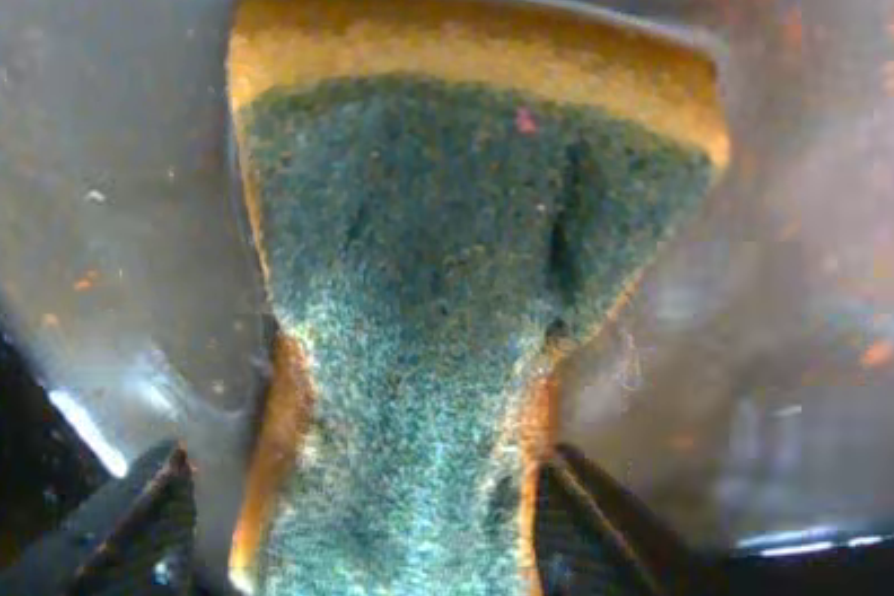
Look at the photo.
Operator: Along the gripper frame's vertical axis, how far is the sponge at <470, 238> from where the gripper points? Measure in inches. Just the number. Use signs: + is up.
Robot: 1.3
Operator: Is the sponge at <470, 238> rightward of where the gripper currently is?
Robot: Yes
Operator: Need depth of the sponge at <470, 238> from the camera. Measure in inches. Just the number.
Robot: 3.2
